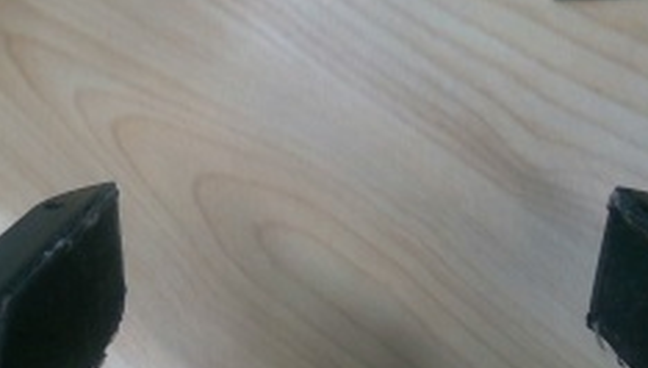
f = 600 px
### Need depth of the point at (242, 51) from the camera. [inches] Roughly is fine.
about 7 inches

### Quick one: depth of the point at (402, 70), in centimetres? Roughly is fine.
about 17 centimetres

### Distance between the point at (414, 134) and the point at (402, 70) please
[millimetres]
about 19 millimetres

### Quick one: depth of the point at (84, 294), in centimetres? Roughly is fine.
about 8 centimetres

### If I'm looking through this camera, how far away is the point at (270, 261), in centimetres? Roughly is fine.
about 15 centimetres

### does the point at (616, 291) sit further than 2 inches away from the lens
yep

